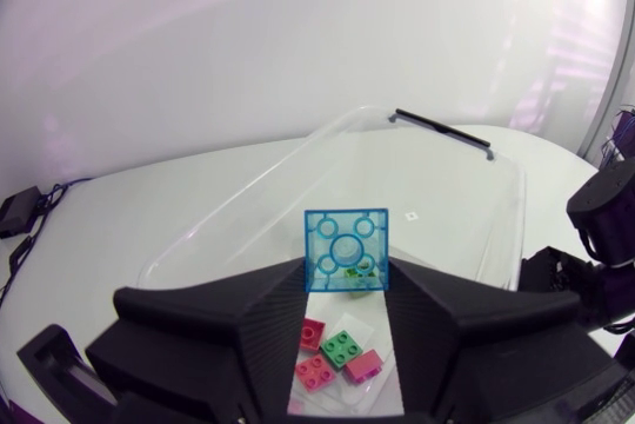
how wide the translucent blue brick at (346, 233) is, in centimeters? 3
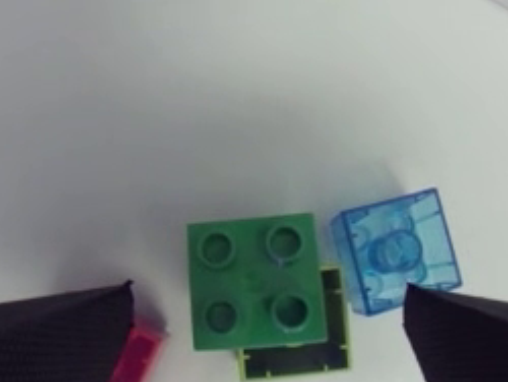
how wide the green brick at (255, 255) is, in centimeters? 3
